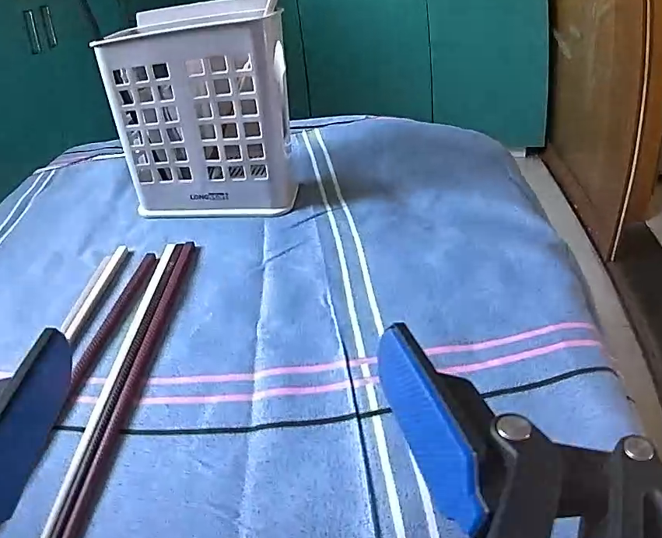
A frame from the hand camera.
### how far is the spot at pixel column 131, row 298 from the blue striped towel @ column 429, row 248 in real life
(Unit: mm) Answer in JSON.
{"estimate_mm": 205}

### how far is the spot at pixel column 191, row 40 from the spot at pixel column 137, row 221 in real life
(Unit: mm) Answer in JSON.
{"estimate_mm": 166}

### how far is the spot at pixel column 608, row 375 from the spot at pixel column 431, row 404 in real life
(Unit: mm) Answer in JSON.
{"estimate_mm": 190}

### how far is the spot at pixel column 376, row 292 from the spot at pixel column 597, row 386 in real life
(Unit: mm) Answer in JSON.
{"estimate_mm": 146}

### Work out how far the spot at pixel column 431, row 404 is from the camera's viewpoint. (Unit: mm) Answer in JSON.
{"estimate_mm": 93}

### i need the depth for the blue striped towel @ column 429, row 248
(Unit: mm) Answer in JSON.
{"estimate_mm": 328}

